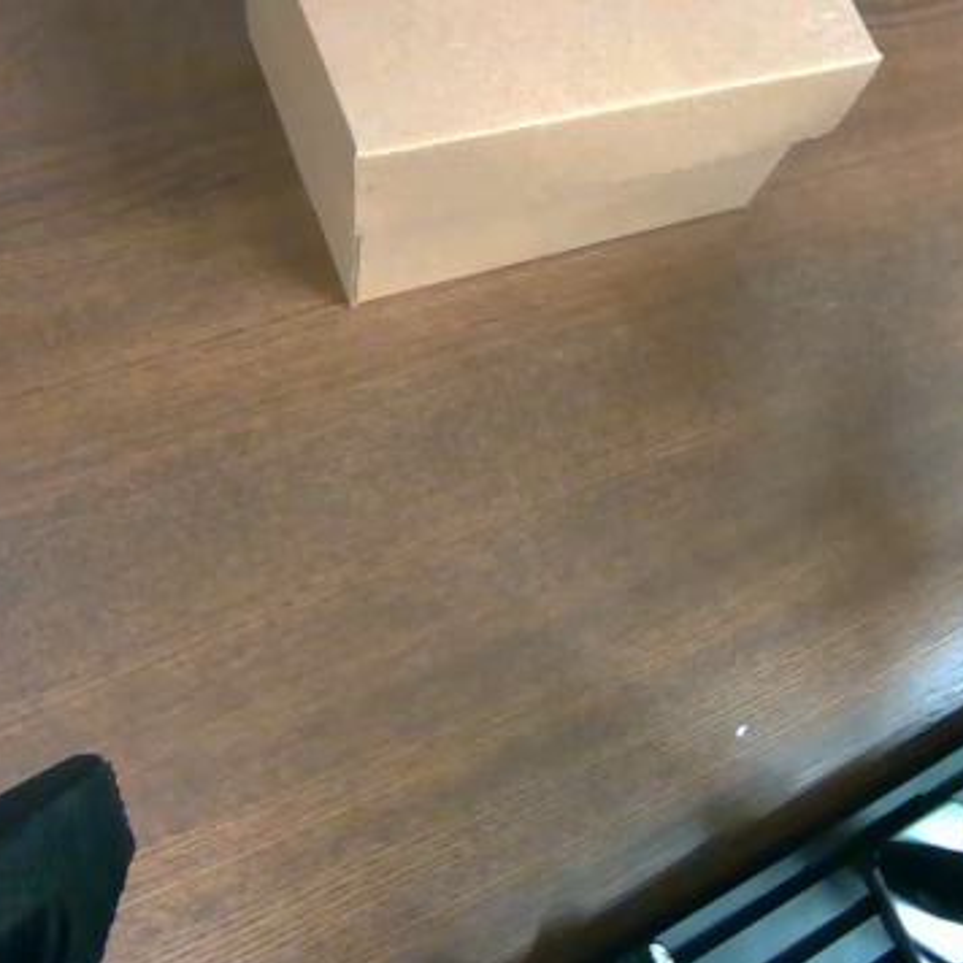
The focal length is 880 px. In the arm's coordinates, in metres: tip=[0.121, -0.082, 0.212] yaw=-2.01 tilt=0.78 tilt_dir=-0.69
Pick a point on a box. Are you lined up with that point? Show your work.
Box: at (518, 131)
Going straight down, the gripper lands at: (401, 765)
Gap right in the image ≈ 0.016 m
Gap up in the image ≈ 0.190 m
Image right, in the arm's axes = (cos(yaw), sin(yaw)) = (cos(-2.01), sin(-2.01)) = (-0.425, -0.905)
Image up, in the arm's axes = (-sin(yaw), cos(yaw)) = (0.905, -0.425)
Move = gap right × image right + gap up × image up = 0.016 × (-0.425, -0.905) + 0.190 × (0.905, -0.425) = (0.165, -0.095) m
Target = tip + move = (0.121, -0.082) + (0.165, -0.095) = (0.286, -0.177) m
Distance to move = √(0.165² + (-0.095)²) = 0.190 m
Lined up (within 0.02 m)? 0.190 ≥ 0.02, so no
